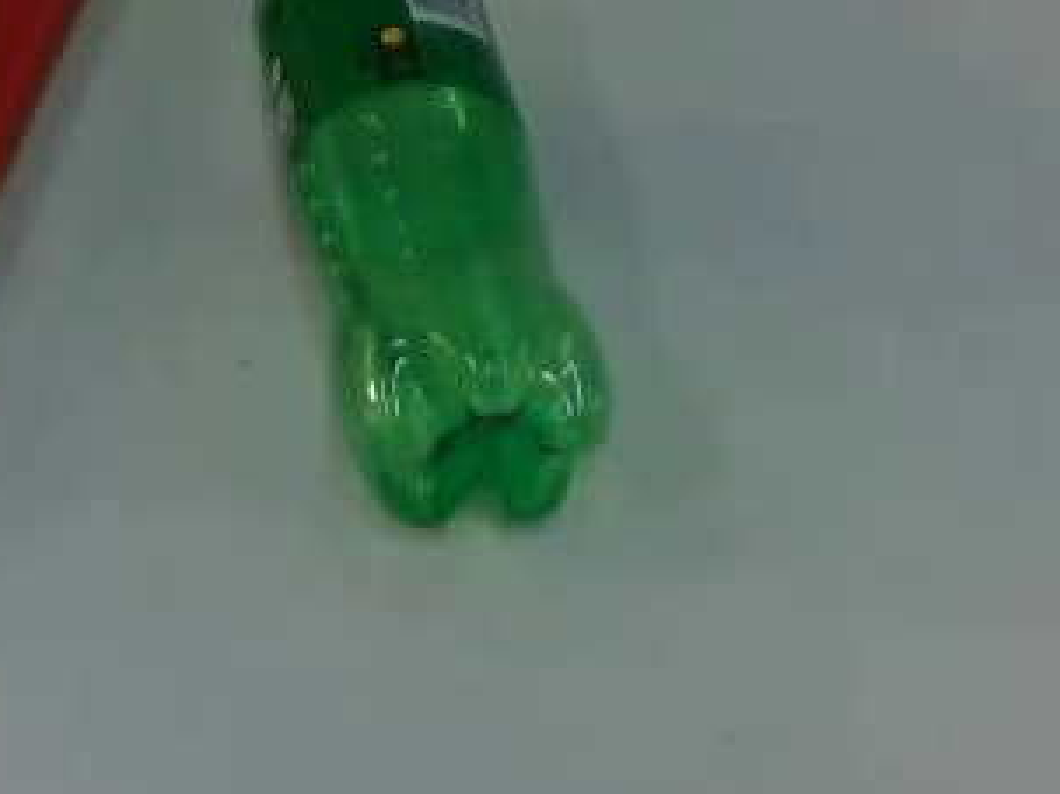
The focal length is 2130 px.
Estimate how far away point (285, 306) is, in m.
0.54
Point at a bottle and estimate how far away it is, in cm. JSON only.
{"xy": [470, 372], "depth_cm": 46.5}
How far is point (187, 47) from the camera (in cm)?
61.0
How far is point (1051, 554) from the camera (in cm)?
48.5
